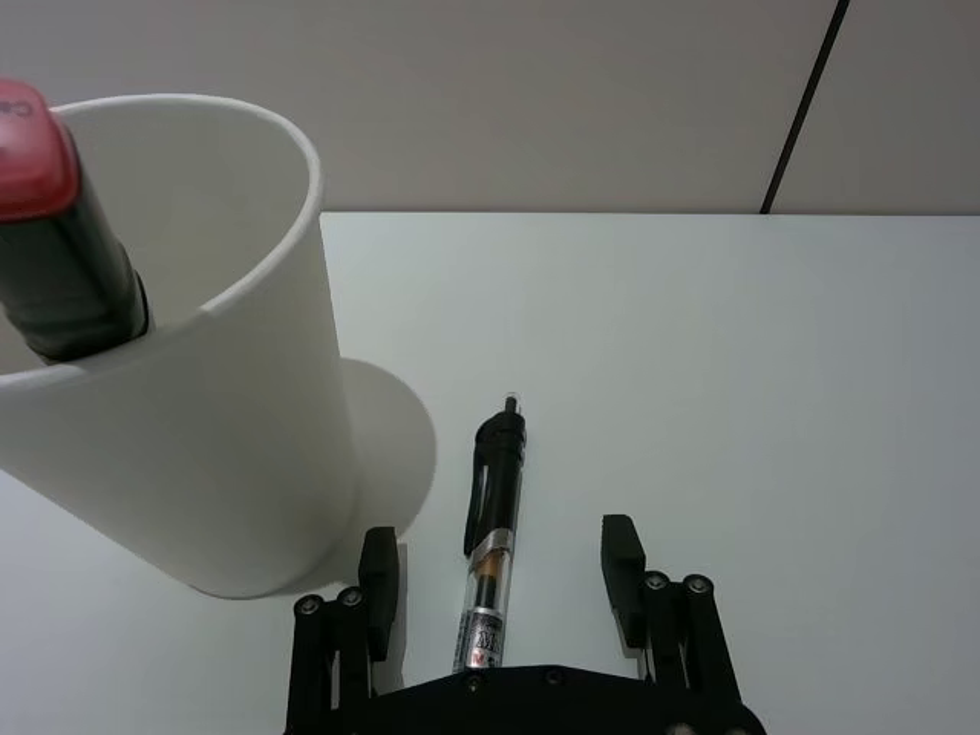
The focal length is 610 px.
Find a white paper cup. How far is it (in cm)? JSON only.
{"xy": [195, 443], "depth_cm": 10.3}
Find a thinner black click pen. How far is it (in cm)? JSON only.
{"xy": [498, 450], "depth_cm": 18.8}
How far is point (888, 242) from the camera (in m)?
0.268
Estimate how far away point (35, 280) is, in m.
0.064
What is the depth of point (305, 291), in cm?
10.6
